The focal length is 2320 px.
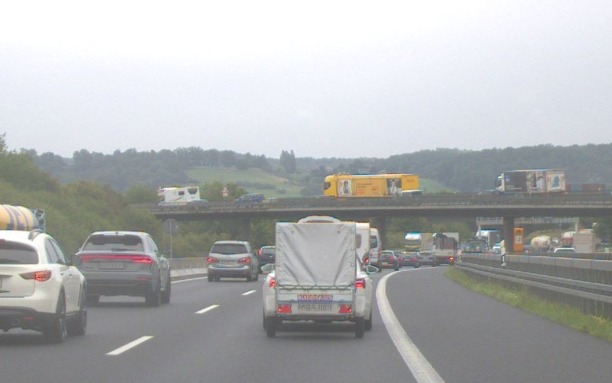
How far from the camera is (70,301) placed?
32.7 meters

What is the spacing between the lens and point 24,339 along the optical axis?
1281 inches

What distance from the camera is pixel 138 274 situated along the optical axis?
5157cm

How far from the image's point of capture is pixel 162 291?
172 ft

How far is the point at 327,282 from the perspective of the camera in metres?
35.2

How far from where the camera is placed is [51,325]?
108 feet

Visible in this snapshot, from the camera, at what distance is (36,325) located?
109ft

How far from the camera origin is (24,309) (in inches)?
1274

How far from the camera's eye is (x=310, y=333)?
35313mm
